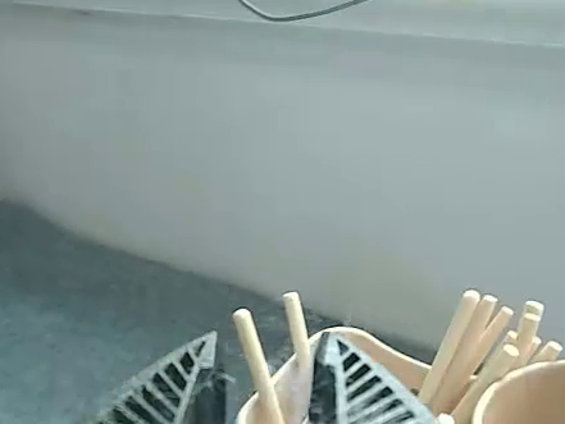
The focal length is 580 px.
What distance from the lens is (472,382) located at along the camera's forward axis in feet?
0.658

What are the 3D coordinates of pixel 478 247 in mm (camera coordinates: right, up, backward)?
(138, -25, -411)

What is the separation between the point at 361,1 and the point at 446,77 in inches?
2.84

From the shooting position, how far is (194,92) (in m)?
0.489

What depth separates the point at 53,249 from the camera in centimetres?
60.6

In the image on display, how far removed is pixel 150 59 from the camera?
498 mm

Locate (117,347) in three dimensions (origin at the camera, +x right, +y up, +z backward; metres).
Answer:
(-0.134, -0.110, -0.460)

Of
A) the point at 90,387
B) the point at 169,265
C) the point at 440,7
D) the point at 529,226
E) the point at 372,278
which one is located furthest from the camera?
the point at 169,265

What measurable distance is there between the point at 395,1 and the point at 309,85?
97 mm

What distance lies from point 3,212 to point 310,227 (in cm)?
40.9

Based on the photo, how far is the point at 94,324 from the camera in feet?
1.604

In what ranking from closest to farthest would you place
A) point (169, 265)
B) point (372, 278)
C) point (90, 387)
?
point (90, 387) → point (372, 278) → point (169, 265)

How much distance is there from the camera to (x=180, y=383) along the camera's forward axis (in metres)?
0.110

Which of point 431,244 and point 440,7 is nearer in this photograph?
point 440,7

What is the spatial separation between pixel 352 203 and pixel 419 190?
0.056 m

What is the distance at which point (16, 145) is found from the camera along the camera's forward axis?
650mm

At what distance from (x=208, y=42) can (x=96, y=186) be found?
0.741 feet

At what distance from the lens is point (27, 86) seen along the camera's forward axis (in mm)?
599

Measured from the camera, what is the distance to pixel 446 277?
0.433 m

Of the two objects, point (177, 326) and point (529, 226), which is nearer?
point (529, 226)

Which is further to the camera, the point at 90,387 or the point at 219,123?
the point at 219,123

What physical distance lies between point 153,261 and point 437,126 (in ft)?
1.058

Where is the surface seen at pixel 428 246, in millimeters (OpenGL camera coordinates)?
(108, -26, -431)
